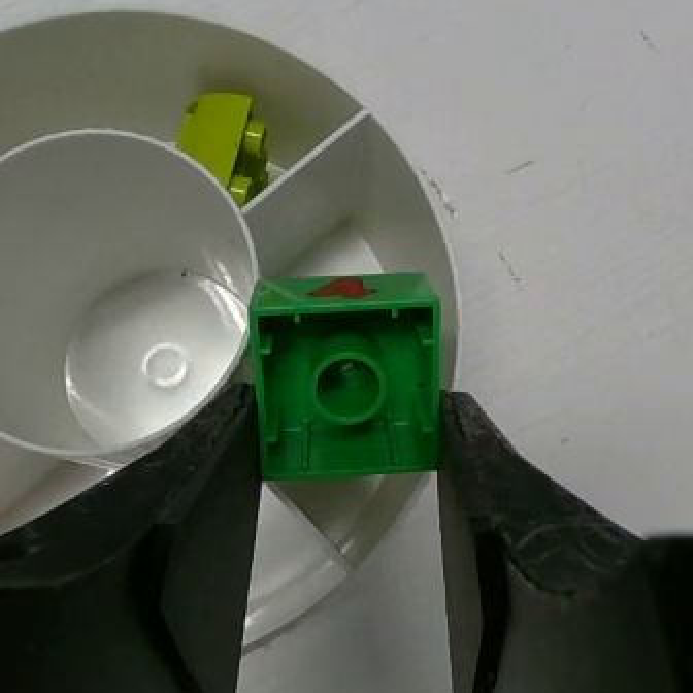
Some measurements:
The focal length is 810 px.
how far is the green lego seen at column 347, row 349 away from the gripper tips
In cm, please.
Roughly 2 cm

